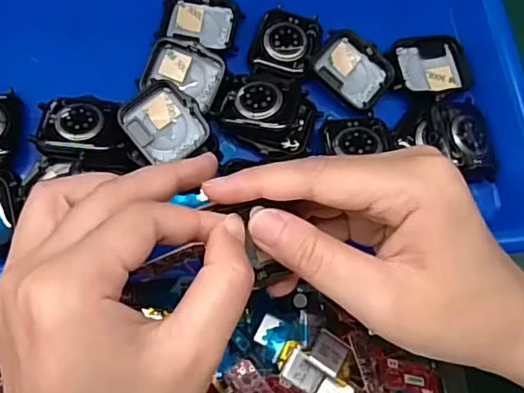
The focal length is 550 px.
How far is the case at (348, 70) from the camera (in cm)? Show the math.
Endpoints: (324, 42), (382, 95)
Actual size ≈ 4.4 cm
Size in pixels = √((382 − 324)² + (95 − 42)²) = 79 px
Depth = focal length × actual size ÷ size in pixels = 550 × 4.4 ÷ 79 = 30.6 cm
